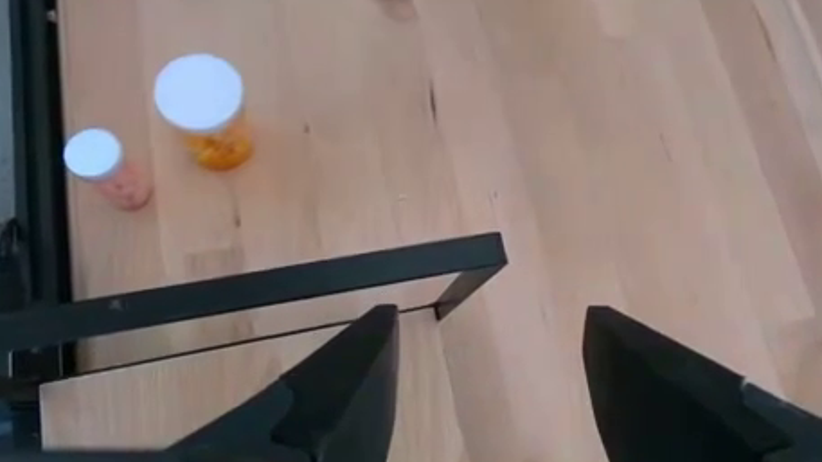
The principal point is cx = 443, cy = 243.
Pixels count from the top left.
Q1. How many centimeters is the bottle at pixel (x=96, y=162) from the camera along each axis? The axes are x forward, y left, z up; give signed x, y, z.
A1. (29.8, 17.8, 4.0)

